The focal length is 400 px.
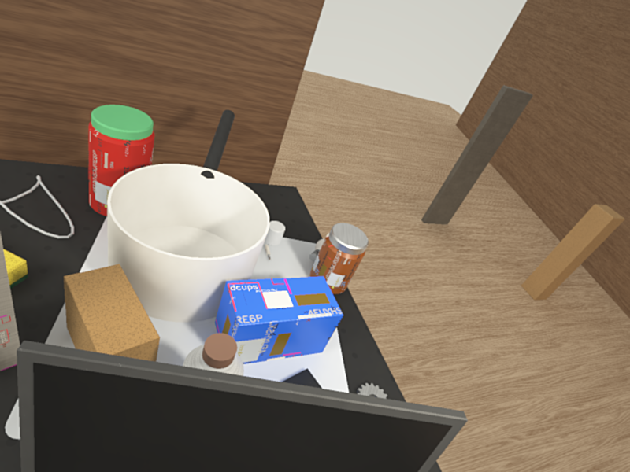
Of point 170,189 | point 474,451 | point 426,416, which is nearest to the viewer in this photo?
point 426,416

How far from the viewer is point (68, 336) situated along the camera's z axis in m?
0.452

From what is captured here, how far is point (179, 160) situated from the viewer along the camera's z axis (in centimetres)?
93.3

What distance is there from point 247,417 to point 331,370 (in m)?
0.268

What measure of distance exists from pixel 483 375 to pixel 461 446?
0.446 metres

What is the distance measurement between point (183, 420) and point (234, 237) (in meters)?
0.389

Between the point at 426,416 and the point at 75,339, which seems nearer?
the point at 426,416

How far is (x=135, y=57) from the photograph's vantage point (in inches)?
29.97

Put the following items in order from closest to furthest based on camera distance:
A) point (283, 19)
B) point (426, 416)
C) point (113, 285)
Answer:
point (426, 416), point (113, 285), point (283, 19)

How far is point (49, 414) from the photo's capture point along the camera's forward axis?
0.863ft

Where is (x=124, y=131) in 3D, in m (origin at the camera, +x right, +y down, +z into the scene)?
(-0.254, -0.139, 0.533)

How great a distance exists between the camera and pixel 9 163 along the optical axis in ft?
2.094

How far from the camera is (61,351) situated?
0.793ft

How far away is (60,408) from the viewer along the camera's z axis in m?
0.261

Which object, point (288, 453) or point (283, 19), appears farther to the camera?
point (283, 19)

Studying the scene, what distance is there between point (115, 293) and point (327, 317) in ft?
0.785

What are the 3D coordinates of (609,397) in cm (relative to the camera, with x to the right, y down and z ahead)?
(156.1, 85.9, 212.9)

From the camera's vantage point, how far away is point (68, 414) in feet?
0.866

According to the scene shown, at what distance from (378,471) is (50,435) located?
9.58 inches

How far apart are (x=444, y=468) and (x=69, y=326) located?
1.523 m

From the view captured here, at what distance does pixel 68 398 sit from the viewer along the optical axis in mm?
257

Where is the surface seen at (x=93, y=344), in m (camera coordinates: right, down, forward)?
(-0.203, 0.100, 0.367)

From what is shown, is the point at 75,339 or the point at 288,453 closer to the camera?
the point at 288,453
